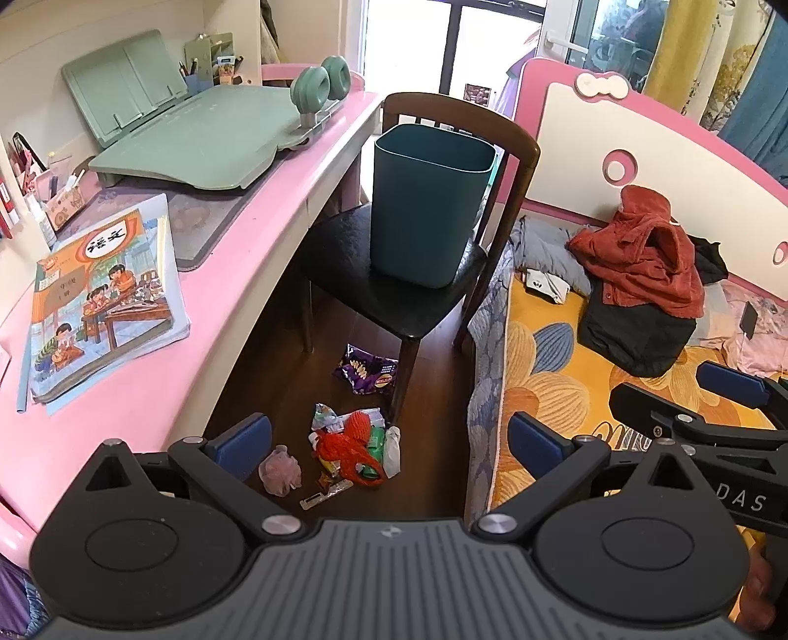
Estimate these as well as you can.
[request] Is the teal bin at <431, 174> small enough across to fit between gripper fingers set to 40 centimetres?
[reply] Yes.
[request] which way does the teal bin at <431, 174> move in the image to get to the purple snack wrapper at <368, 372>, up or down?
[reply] Down.
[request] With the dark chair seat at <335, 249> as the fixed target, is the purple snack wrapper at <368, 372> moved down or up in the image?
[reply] Up.
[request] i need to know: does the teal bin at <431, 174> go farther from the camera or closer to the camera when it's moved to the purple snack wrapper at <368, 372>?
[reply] Farther.
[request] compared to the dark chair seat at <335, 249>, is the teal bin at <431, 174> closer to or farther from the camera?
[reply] Closer.
